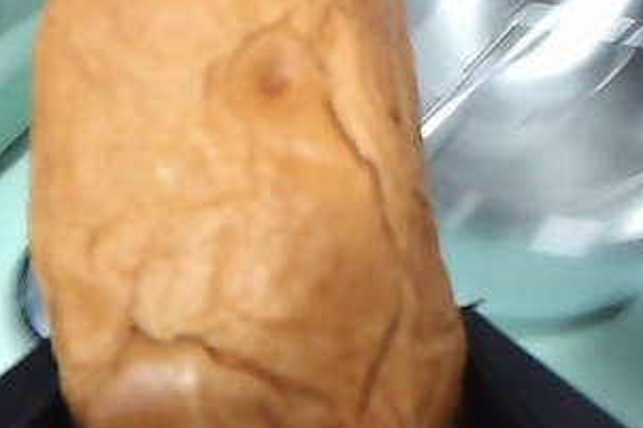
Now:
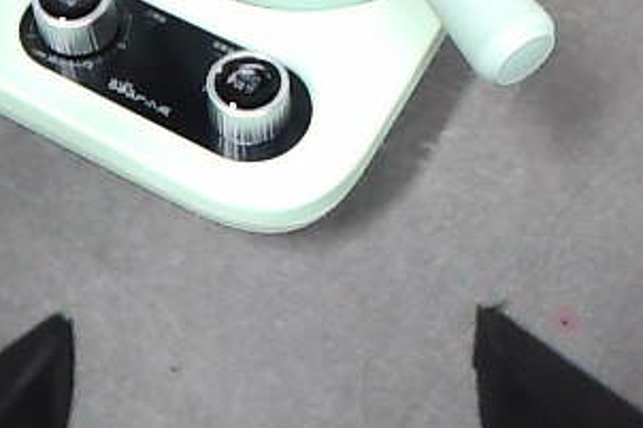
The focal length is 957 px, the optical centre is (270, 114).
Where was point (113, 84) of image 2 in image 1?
hidden
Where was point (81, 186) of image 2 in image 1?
out of view
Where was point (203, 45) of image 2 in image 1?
hidden
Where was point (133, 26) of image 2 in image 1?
hidden
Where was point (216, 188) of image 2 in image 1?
out of view
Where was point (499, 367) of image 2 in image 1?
on the gripper
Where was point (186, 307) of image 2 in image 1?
out of view
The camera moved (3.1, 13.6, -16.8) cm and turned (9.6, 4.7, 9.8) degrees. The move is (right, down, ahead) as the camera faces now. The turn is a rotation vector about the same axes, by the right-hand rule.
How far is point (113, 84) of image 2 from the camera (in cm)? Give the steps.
Same point in image 1: hidden, so can't triangulate
Depth by eye ≈ 39.9 cm
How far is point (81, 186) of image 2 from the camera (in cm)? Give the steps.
Same point in image 1: out of view, so can't triangulate
Depth by eye ≈ 43.5 cm
